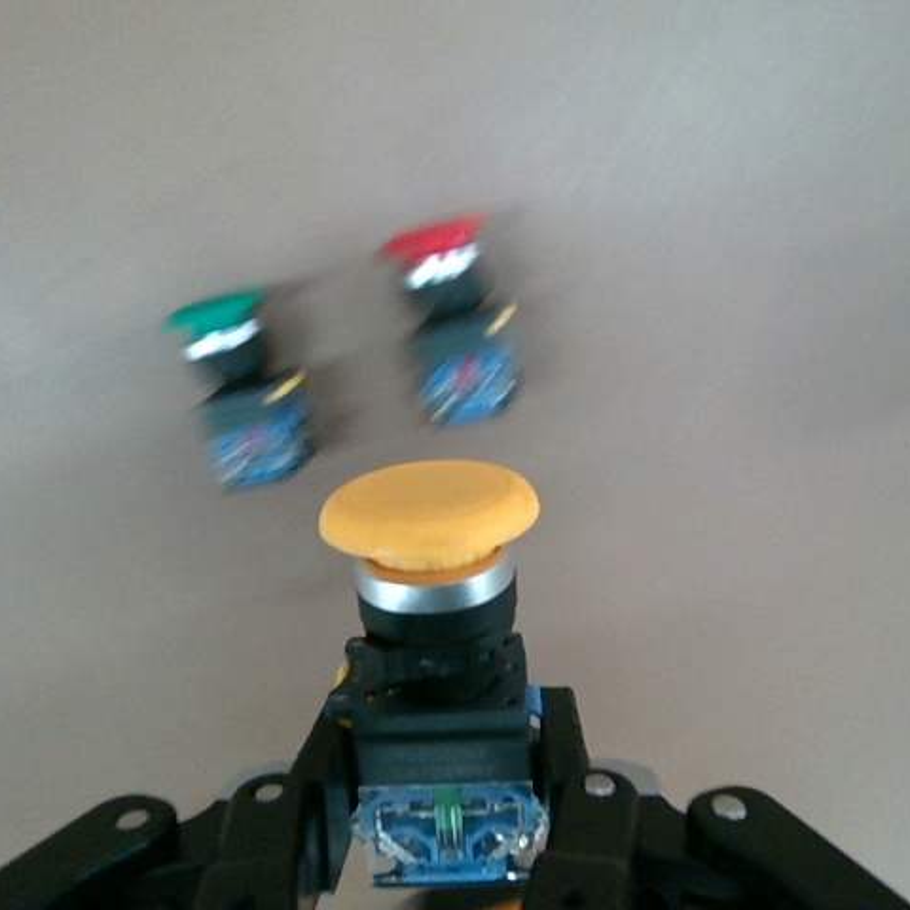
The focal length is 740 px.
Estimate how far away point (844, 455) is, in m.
0.338
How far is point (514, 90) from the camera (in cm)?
28.9
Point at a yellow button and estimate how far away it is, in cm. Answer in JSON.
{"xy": [421, 516], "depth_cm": 12.6}
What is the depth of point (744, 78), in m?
0.286
